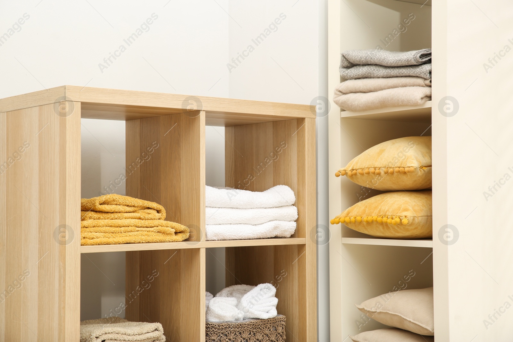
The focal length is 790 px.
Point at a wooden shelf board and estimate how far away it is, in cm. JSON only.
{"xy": [192, 245], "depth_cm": 246.2}
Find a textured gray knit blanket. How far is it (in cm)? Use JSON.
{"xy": [384, 58], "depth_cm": 250.0}
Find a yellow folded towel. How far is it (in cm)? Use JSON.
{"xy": [130, 231], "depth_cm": 240.9}
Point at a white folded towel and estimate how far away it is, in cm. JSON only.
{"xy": [249, 215], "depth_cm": 258.5}
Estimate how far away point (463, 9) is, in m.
2.438
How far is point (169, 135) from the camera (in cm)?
260.5
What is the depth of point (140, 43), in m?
3.071
